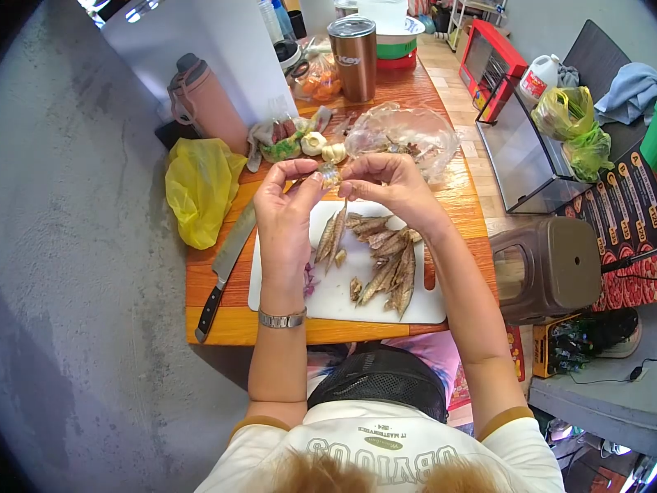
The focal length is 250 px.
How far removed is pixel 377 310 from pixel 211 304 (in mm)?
285

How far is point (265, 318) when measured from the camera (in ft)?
0.94

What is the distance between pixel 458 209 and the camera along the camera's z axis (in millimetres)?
396

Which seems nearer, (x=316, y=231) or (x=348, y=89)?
(x=316, y=231)

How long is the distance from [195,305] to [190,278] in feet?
0.18

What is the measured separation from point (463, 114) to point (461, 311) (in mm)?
1468

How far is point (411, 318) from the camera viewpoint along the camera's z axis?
0.36 m

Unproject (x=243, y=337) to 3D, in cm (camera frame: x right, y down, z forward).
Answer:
(-15.3, 16.0, 41.1)

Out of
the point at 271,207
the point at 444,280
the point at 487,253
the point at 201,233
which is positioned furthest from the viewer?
the point at 201,233

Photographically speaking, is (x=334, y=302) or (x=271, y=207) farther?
(x=334, y=302)

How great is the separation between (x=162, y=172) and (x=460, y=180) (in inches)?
21.98

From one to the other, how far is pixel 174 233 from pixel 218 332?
0.21 m

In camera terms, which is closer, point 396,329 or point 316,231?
point 396,329

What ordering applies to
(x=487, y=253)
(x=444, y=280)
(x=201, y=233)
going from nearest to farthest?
(x=444, y=280) → (x=487, y=253) → (x=201, y=233)

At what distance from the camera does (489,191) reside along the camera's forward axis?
43.41 inches

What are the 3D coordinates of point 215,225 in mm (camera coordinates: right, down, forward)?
(-208, -39, 430)

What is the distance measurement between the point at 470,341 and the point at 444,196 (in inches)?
9.79

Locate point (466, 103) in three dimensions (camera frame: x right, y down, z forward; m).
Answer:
(0.874, -0.926, 1.253)

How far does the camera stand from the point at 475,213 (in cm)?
38.9

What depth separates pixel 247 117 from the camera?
444mm

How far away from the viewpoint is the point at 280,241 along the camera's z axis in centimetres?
26.0

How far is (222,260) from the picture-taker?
1.424 ft

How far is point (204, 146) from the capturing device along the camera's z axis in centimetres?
35.5
